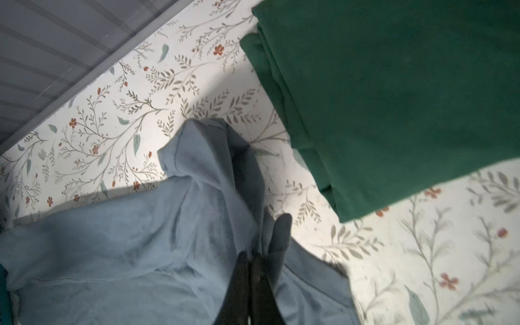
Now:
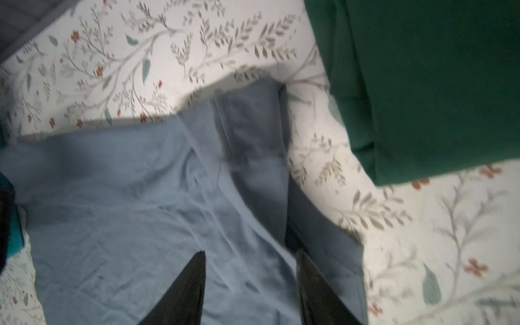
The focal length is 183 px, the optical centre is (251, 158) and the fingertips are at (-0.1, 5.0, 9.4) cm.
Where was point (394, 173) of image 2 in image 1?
[351, 210]
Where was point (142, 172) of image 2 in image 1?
[138, 237]
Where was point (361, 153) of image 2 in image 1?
[326, 193]
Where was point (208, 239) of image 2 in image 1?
[206, 293]
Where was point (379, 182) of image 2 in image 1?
[342, 220]
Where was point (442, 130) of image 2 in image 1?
[377, 170]
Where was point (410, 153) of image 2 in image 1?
[358, 192]
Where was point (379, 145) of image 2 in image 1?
[334, 188]
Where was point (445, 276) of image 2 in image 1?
[426, 295]
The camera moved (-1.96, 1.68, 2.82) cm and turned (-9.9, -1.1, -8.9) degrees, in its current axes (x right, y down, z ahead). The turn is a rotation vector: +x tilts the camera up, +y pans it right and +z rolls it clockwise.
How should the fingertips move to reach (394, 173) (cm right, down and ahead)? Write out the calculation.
Match in image 1: (351, 210)
Lens distortion: small
Without the rotation = (351, 210) rotated by (9.9, 1.1, 8.9) degrees = (345, 192)
Parallax in x = 345 − 394 = -49 px
Pixels from centre = 345 − 251 = 94 px
Depth = (focal length × move right − pixels from centre × move ahead) / parallax = (183 × (-1.96) − 94 × 2.82) / (-49) = (-358.68 − 265.08) / (-49) = -623.76 / (-49) = 12.7 cm
Right of the camera = (x − centre x) × depth / focal length = (394 − 251) × 12.7 / 183 = 9.9 cm
Down from the camera = (y − centre y) × depth / focal length = (173 − 158) × 12.7 / 183 = 1.0 cm
Offset = (right, down, depth) − fingertips = (9.9, 1.0, 12.7) − (-0.1, 5.0, 9.4) = (10.0, -4.0, 3.3) cm
If I closed now, would that point be between the fingertips? no
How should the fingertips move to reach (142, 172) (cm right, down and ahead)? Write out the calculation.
Match in image 1: (138, 237)
Lens distortion: small, but non-square pixels can throw off triangulation
Estimated depth ≈ 25.2 cm
Right of the camera ≈ -14.9 cm
Down from the camera ≈ 1.8 cm
Offset = (right, down, depth) − fingertips = (-14.9, 1.8, 25.2) − (-0.1, 5.0, 9.4) = (-14.8, -3.2, 15.8) cm
If I closed now, would that point be between the fingertips? no
